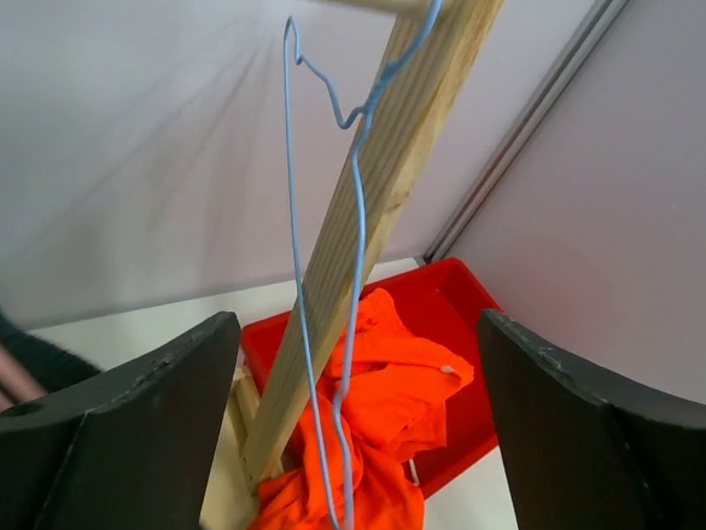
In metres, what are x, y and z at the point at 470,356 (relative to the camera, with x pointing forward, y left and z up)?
(0.822, -0.206, -0.161)

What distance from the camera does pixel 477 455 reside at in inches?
24.70

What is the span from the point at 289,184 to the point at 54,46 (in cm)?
29.2

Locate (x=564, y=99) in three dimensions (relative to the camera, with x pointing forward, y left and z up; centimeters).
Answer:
(70.0, -31.9, 25.0)

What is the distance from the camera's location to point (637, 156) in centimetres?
63.1

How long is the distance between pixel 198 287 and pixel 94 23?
0.406m

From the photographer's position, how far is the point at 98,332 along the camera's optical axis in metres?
0.633

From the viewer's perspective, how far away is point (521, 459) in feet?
0.360

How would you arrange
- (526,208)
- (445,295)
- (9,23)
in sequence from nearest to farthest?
(9,23), (526,208), (445,295)

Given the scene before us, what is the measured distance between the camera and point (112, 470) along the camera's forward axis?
75mm

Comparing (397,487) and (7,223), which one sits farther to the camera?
(397,487)

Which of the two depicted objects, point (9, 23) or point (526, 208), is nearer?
point (9, 23)

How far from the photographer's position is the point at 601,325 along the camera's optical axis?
71.6 centimetres

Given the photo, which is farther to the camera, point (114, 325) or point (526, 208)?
point (526, 208)

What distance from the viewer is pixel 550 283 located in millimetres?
777

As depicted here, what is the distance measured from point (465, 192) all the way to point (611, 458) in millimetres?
816

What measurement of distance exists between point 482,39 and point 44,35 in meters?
0.342

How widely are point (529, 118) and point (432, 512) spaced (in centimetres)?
59.9

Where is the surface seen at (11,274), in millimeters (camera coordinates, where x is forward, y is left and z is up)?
(525, 380, -11)

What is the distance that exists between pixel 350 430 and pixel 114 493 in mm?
560

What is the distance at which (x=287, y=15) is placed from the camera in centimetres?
43.6

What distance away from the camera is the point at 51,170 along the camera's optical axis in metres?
0.450

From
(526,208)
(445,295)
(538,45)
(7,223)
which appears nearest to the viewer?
(7,223)
